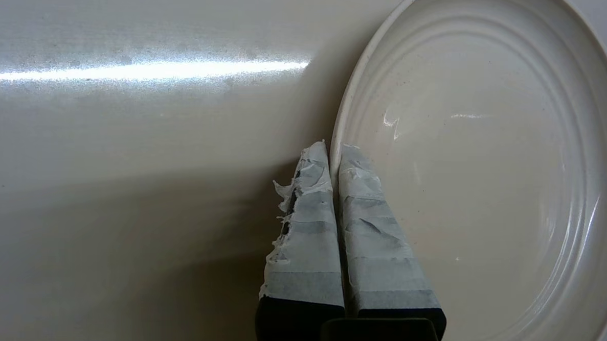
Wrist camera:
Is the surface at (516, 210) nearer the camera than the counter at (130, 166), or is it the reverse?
the counter at (130, 166)
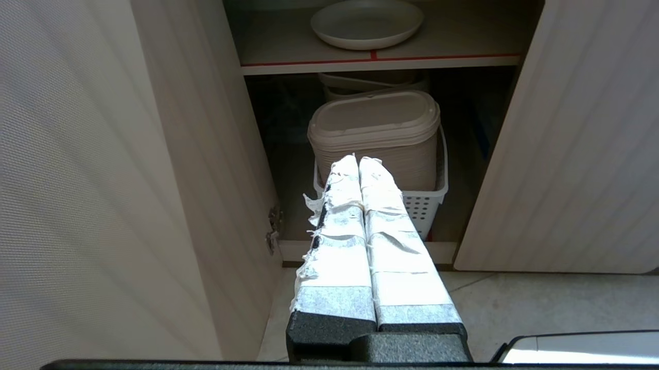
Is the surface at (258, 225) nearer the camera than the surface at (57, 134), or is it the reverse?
the surface at (57, 134)
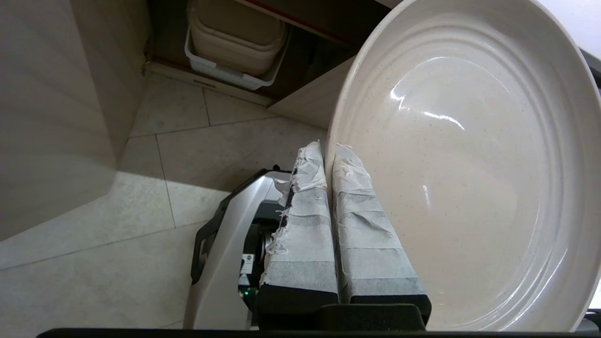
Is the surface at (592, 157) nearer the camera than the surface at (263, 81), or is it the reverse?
the surface at (592, 157)
